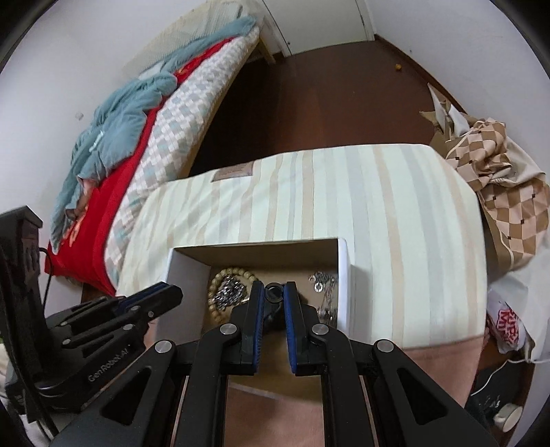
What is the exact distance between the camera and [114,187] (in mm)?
441

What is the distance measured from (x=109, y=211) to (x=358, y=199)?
20.63 inches

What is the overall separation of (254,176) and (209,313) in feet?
0.654

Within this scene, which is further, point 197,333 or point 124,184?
point 124,184

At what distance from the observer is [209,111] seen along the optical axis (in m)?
0.607

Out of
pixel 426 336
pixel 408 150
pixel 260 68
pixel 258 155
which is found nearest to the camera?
pixel 426 336

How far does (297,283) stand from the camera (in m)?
0.216

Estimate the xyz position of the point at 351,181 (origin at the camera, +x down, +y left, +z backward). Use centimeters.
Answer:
(-6.2, -9.4, -23.7)

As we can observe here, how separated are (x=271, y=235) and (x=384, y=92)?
1.194 meters

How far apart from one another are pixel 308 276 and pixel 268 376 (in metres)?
0.111

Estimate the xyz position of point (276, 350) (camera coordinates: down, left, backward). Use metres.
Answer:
(0.120, -0.003, -0.195)

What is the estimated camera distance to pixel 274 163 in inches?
11.76

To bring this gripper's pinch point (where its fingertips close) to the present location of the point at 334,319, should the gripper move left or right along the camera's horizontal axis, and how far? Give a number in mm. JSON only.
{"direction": "right", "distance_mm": 57}

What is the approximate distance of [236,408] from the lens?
180 millimetres

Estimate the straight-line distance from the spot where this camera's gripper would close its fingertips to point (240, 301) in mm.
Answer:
118

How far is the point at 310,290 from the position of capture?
0.208 meters

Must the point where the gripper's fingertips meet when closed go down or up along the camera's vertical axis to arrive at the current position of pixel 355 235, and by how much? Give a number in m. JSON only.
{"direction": "up", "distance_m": 0.035}

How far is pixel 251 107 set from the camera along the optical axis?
126.1 centimetres

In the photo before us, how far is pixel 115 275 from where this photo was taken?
0.366 metres

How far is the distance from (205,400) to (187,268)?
0.669 feet

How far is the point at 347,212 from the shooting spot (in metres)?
0.226

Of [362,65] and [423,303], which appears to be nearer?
[423,303]

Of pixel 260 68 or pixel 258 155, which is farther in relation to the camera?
pixel 260 68

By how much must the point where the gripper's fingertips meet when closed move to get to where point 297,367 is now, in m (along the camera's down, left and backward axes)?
(0.010, -0.007, 0.066)

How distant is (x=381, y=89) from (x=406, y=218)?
117.7 centimetres

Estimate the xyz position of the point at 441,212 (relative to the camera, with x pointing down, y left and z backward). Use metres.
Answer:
(-0.022, -0.180, -0.174)

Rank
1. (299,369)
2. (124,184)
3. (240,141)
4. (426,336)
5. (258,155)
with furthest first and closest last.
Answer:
(240,141) > (258,155) > (124,184) > (426,336) > (299,369)
